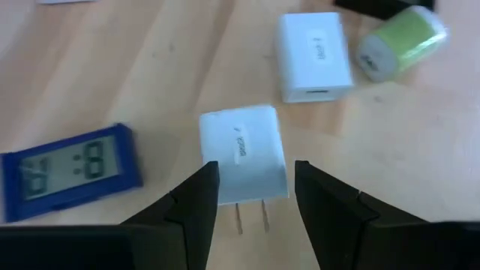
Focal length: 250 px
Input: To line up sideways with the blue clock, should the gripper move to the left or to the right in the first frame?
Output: left
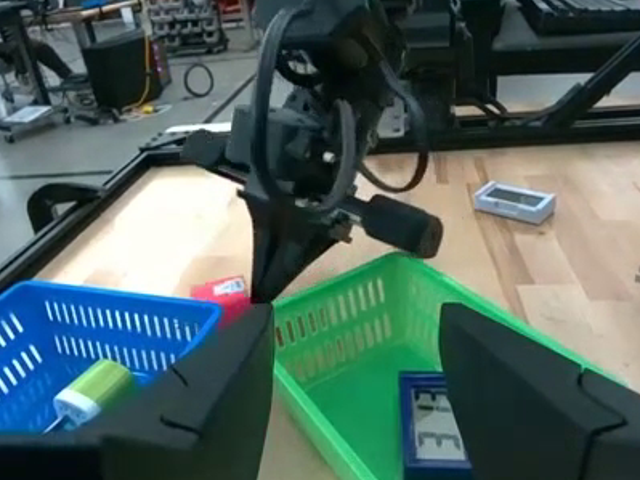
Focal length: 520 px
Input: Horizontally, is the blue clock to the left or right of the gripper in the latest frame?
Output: right
